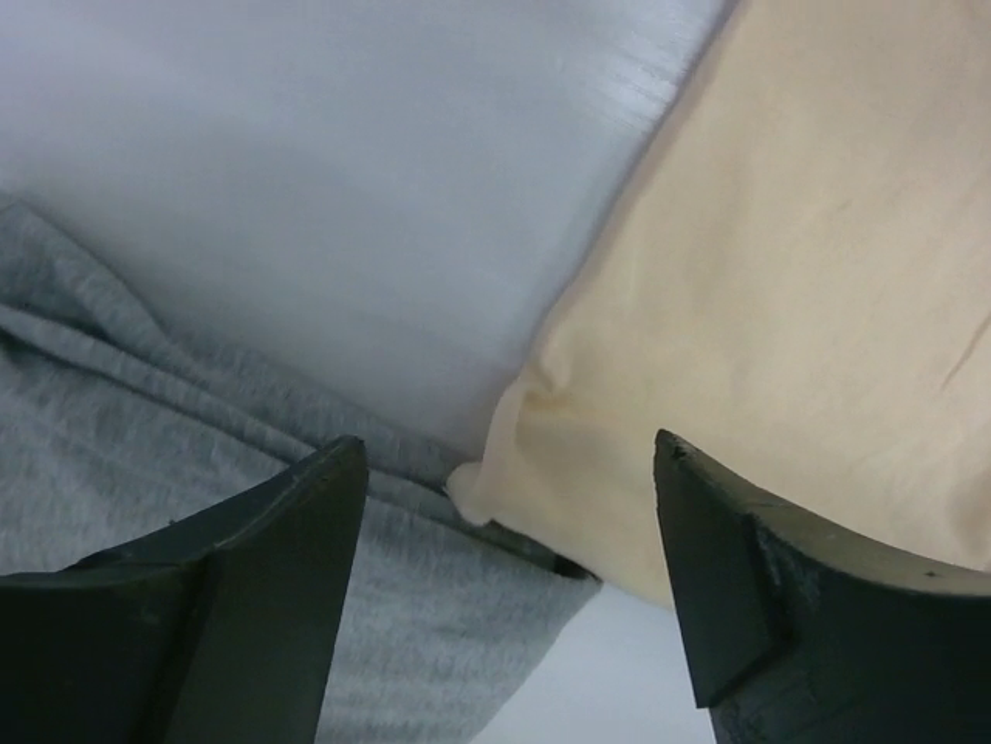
Is the arm lined up on the grey t-shirt near [202, 434], give or take 5 cm?
No.

Along the approach direction, how far must the gripper still advance to reach the grey t-shirt near [202, 434]? Give it in cm.
0.9

